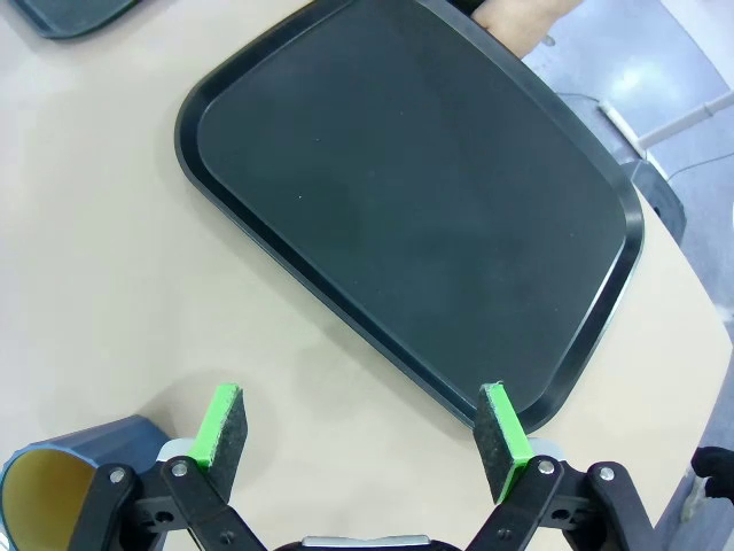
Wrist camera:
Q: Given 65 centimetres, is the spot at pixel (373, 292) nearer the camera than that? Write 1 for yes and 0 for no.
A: 1
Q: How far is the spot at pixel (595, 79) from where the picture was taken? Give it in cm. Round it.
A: Around 155 centimetres.
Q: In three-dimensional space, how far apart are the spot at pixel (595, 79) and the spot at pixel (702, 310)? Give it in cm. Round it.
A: It's about 168 centimetres.
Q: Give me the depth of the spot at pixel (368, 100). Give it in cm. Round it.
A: 28 centimetres from the camera.
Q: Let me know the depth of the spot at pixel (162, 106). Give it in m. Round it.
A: Somewhere near 0.25 metres.
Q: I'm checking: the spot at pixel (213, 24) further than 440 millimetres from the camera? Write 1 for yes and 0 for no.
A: 0
